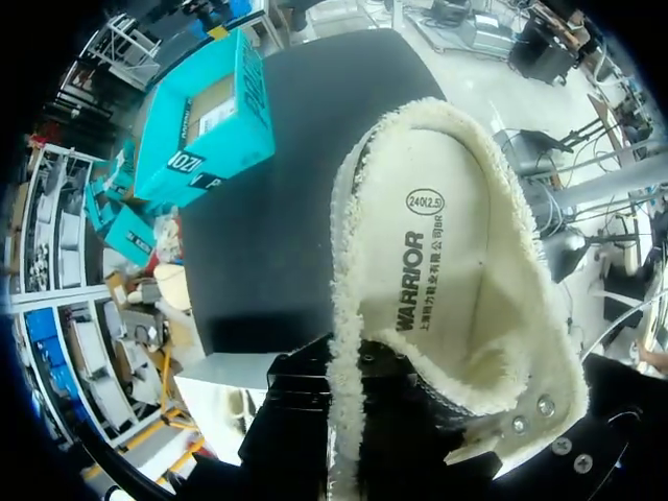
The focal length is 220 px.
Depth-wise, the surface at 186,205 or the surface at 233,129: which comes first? For the surface at 186,205 versus the surface at 233,129, closer to the camera is the surface at 233,129.
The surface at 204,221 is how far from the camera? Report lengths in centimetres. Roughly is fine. The surface at 204,221 appears at a camera distance of 43 centimetres.
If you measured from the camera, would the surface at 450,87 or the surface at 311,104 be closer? Between the surface at 450,87 and the surface at 311,104, the one that comes first in depth is the surface at 311,104.
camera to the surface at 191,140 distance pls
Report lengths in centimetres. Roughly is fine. Seen from the camera, the surface at 191,140 lies at a depth of 44 centimetres.
